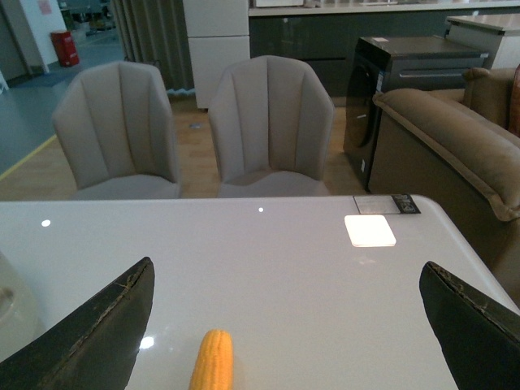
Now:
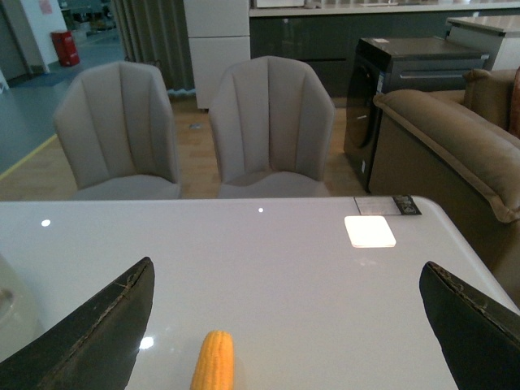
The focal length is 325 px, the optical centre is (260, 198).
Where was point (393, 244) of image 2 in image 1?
[393, 243]
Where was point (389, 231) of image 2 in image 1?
[389, 230]
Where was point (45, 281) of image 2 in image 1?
[44, 281]
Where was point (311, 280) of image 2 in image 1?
[310, 279]
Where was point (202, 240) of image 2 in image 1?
[202, 240]
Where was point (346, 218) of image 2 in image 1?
[346, 217]
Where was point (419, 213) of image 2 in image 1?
[419, 212]
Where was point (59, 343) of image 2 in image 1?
on the gripper
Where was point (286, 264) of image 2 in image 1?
[285, 263]
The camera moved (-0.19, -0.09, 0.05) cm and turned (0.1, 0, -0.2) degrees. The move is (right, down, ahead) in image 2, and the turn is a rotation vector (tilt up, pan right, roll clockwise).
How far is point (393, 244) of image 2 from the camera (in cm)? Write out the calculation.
In image 1: (393, 243)
Lens distortion: small
With the camera's turn undone = (393, 243) rotated by (-0.1, 0, 0.2) degrees = (393, 244)
Shift in x = 393 - 393 = 0 px, too small to triangulate
Estimated depth ≈ 63.6 cm
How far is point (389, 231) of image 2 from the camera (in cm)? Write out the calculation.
In image 1: (389, 230)
Lens distortion: small
With the camera's turn undone = (389, 230) rotated by (-0.1, 0, 0.2) degrees = (389, 231)
Shift in x = 389 - 389 = 0 px, too small to triangulate
Estimated depth ≈ 66.9 cm
